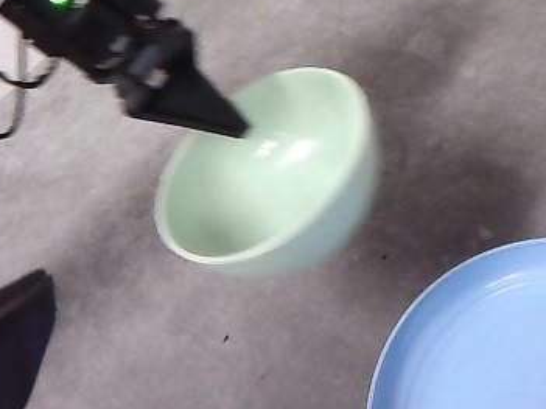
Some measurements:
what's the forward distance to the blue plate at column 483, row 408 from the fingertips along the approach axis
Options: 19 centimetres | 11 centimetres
19 centimetres
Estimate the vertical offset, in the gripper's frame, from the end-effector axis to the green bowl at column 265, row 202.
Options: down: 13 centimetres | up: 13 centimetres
down: 13 centimetres
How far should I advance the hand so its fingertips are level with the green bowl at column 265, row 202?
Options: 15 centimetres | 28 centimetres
28 centimetres
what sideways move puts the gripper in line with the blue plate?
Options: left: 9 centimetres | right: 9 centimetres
right: 9 centimetres
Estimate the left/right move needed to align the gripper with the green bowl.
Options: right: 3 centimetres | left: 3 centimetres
left: 3 centimetres
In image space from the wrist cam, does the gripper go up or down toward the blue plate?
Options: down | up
down
